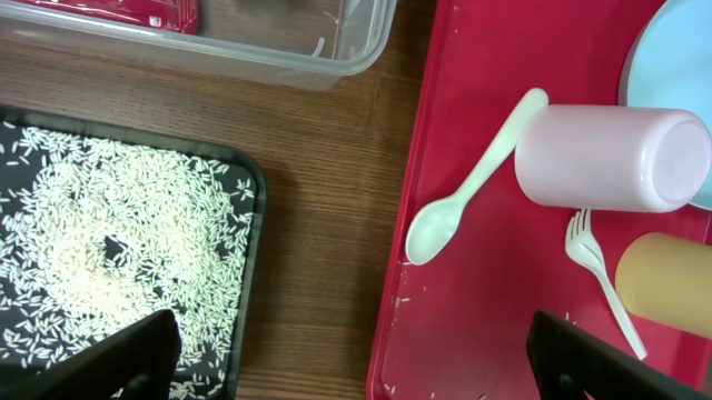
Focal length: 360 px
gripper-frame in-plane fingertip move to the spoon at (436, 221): 2 inches to the right, 2 inches down
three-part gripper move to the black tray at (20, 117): 8 inches to the left, 1 inch up, 5 inches forward
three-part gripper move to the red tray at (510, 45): 4 inches to the right, 2 inches up, 9 inches forward
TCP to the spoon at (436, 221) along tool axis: 6 inches
